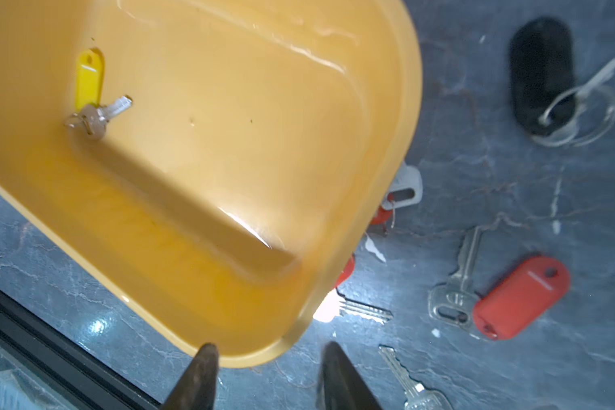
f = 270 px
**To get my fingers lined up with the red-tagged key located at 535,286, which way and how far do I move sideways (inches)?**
5.2 inches to the right.

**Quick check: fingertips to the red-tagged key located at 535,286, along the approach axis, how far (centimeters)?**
4.1 centimeters.

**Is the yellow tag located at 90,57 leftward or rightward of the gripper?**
Left.

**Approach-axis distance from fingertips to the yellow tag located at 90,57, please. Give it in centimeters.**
16.3 centimeters.

